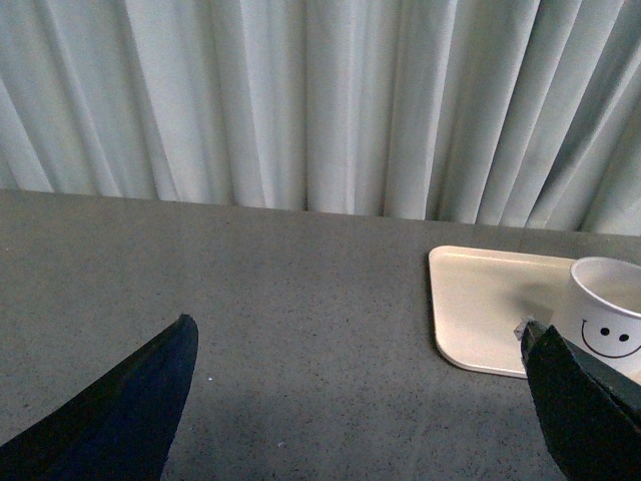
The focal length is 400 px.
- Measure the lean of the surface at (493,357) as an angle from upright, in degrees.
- approximately 89 degrees
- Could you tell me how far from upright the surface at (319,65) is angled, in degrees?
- approximately 6 degrees
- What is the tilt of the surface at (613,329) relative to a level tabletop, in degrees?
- approximately 78 degrees
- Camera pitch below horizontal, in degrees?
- approximately 29 degrees
